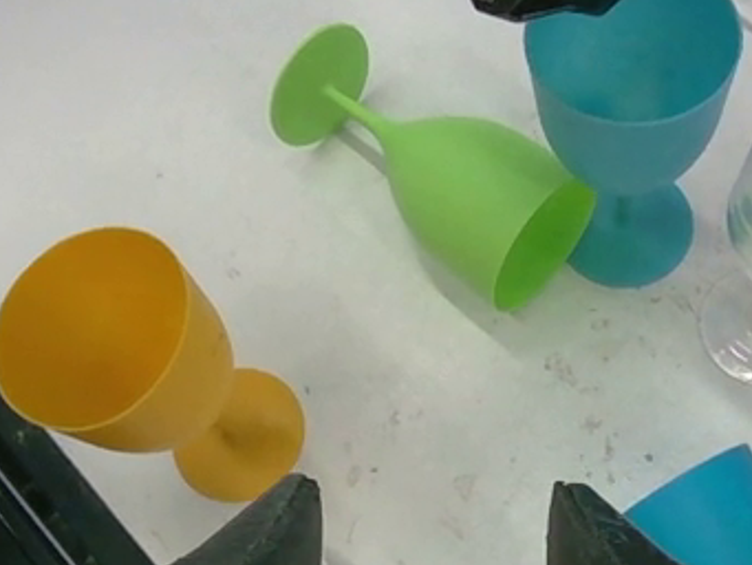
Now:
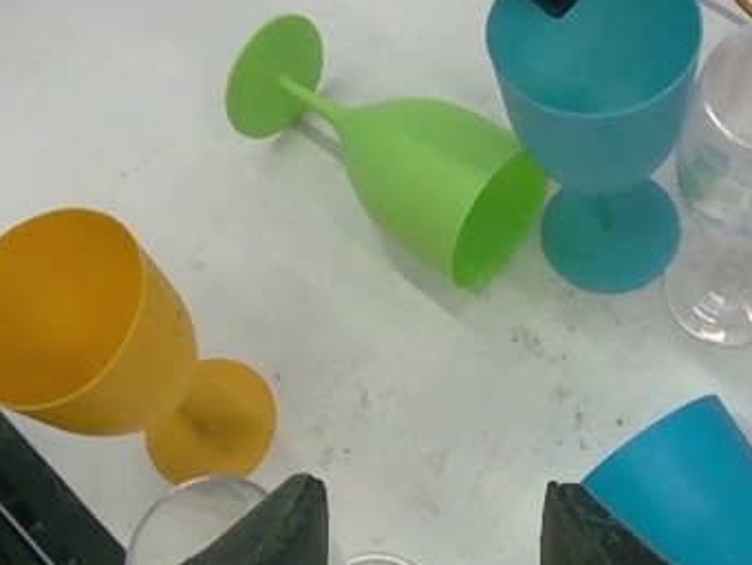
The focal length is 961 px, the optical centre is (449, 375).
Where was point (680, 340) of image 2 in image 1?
[714, 378]
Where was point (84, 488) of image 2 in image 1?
[111, 494]
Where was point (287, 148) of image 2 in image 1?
[328, 157]
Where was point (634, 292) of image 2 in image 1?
[669, 326]
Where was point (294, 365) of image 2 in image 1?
[324, 379]
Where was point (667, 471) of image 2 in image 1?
[697, 518]
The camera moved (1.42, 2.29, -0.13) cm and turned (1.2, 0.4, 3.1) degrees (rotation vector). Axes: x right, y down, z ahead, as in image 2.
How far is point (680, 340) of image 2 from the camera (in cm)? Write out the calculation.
In image 1: (714, 378)
Lens distortion: small
Without the rotation = (714, 378) rotated by (-1.2, -0.4, -3.1) degrees = (707, 384)
Parallax in y = 384 - 340 = 44 px
Pixels from centre = 384 - 375 = 9 px
Depth = (focal length * move down - pixels from centre * move ahead) / parallax = (961 * 2.29 - 9 * (-0.13)) / 44 = (2200.69 - (-1.17)) / 44 = 2201.86 / 44 = 50.0 cm
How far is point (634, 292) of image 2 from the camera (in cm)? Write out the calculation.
In image 1: (669, 326)
Lens distortion: small
Without the rotation = (669, 326) rotated by (-1.2, -0.4, -3.1) degrees = (659, 335)
Parallax in y = 335 - 292 = 43 px
Pixels from centre = 335 - 375 = -40 px
Depth = (focal length * move down - pixels from centre * move ahead) / parallax = (961 * 2.29 - (-40) * (-0.13)) / 43 = (2200.69 - 5.2) / 43 = 2195.49 / 43 = 51.1 cm
